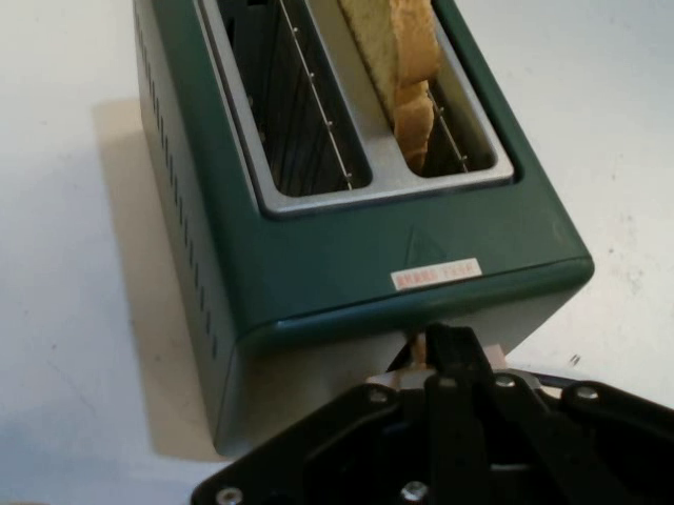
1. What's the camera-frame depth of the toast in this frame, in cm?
20.6
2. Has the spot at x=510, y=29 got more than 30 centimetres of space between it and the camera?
Yes
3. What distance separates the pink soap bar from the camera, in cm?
No pink soap bar in view
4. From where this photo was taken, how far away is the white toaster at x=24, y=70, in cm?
No white toaster in this image
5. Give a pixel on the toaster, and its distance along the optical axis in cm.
x=348, y=264, 19.6 centimetres
